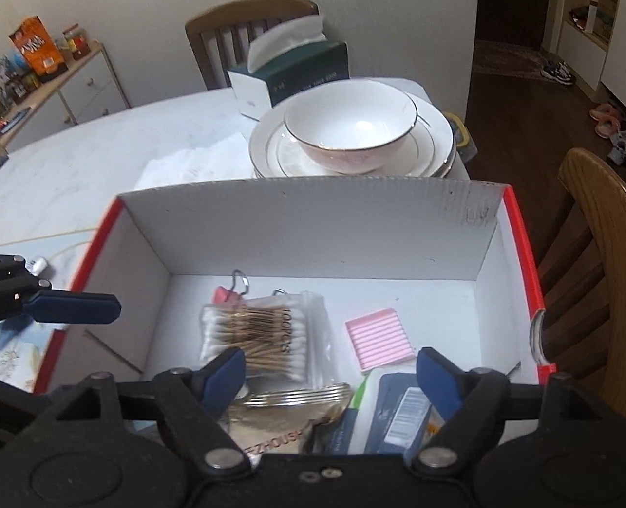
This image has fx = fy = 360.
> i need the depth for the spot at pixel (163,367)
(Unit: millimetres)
270
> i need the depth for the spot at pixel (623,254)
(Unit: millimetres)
266
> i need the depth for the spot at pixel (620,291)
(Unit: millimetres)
260
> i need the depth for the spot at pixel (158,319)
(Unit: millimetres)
299
